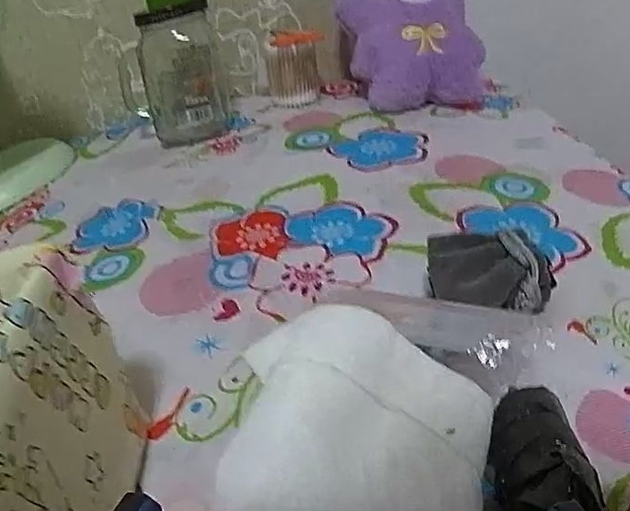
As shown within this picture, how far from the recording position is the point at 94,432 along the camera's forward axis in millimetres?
182

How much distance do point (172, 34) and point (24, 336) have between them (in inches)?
16.39

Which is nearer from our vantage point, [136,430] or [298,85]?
[136,430]

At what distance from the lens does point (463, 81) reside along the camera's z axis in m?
0.54

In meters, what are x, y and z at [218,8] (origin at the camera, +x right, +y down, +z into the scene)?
(-0.114, -0.294, 0.617)

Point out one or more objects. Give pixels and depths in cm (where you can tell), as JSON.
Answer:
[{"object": "fluffy purple plush rabbit", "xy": [411, 26], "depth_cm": 52.6}, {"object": "clear glossy glass jar", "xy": [178, 76]}]

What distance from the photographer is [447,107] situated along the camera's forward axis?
1.792 feet

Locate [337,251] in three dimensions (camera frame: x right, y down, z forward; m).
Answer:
(0.013, -0.002, 0.338)

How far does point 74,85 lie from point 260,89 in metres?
0.23

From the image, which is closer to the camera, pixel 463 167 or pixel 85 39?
pixel 463 167

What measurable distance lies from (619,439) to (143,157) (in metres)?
0.49

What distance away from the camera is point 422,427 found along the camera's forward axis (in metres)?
0.15

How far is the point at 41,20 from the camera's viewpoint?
0.59 metres

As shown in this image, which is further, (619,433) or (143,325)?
(143,325)

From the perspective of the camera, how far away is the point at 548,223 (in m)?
0.34

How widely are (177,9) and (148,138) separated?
0.16 m

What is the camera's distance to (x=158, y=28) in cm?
49.2

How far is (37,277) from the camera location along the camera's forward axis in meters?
0.17
